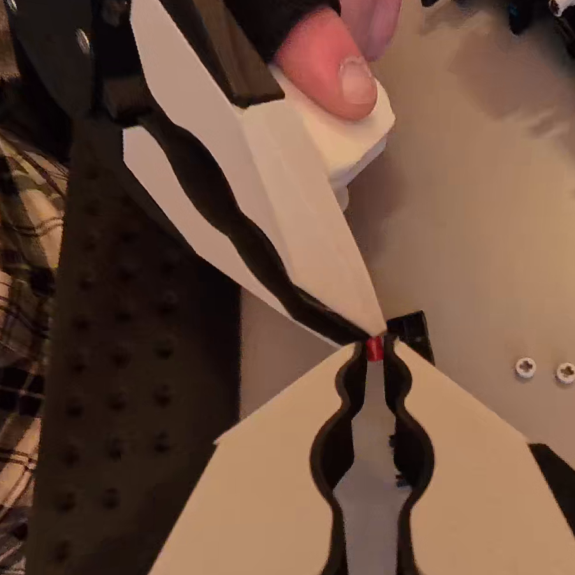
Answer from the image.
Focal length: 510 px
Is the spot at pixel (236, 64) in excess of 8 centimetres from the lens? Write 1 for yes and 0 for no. 1
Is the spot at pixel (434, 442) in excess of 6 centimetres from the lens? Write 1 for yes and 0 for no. 1
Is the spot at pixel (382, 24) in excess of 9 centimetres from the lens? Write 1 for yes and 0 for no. 1
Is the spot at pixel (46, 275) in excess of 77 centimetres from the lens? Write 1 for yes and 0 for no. 0
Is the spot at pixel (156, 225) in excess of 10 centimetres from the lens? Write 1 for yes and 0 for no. 1
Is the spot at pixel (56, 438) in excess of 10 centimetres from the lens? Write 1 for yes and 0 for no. 1
